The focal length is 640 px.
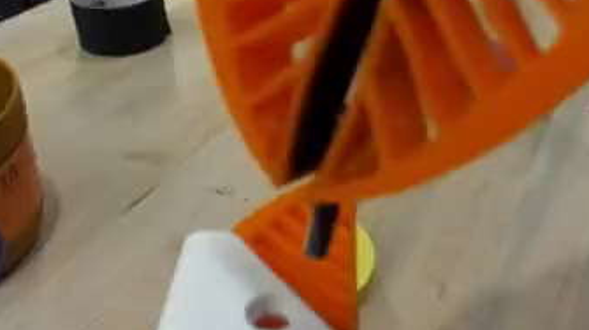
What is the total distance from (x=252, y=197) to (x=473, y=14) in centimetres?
34.6

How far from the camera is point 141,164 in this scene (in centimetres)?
48.3

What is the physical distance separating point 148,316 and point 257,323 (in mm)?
275

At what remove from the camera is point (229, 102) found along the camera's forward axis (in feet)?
0.45

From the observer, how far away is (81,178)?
0.47 metres

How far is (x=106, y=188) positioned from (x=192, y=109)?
11.2 centimetres

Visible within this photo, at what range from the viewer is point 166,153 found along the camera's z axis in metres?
0.49

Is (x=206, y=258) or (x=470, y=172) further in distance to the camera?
(x=470, y=172)

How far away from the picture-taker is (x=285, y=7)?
0.430 ft

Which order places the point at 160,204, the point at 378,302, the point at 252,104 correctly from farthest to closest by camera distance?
the point at 160,204 → the point at 378,302 → the point at 252,104

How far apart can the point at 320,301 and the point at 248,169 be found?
0.36m

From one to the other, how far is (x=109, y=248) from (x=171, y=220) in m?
0.04

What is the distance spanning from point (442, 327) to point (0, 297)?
25.2 centimetres

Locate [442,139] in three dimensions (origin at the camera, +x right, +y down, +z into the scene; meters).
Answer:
(0.026, -0.005, 0.111)

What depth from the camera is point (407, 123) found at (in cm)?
11.8

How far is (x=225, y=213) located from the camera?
0.43 meters

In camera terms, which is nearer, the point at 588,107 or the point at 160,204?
the point at 160,204

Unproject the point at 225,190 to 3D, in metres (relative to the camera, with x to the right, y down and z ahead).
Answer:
(-0.047, 0.018, 0.454)

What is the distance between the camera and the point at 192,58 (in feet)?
2.01

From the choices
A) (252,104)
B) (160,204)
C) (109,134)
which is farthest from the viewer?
(109,134)

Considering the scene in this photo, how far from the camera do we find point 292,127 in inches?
5.09

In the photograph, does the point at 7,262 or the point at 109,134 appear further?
the point at 109,134

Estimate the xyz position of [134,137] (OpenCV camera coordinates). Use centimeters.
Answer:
(-12.3, -2.1, 51.1)
